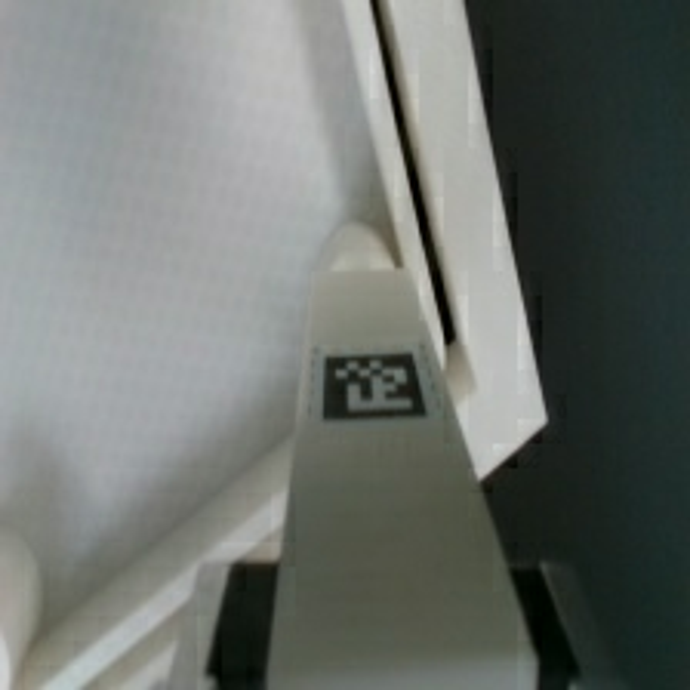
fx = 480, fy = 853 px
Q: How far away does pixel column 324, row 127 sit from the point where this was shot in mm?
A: That's 180 mm.
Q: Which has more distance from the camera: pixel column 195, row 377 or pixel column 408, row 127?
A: That's pixel column 195, row 377.
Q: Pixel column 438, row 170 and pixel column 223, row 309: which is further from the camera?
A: The farther one is pixel column 223, row 309.
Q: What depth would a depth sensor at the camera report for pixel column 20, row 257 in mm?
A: Estimated at 182 mm.
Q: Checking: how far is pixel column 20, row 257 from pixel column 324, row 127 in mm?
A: Estimated: 117 mm.
